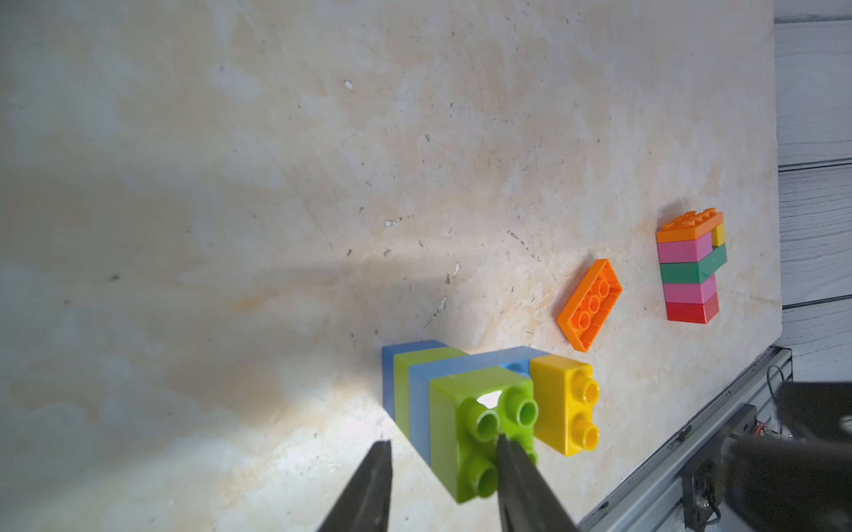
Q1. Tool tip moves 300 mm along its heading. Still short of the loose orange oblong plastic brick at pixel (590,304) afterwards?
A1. No

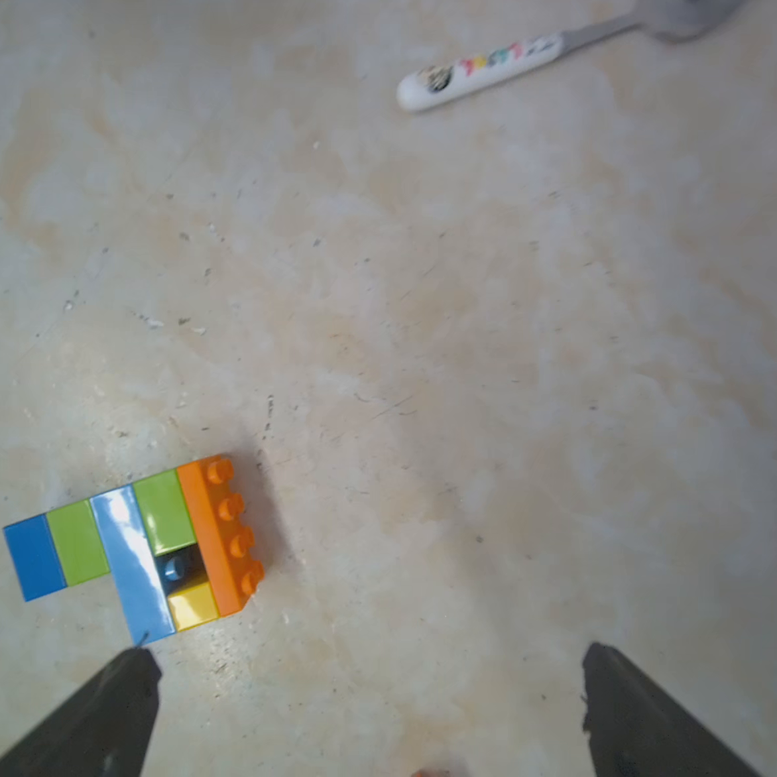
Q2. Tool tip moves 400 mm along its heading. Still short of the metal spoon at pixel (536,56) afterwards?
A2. No

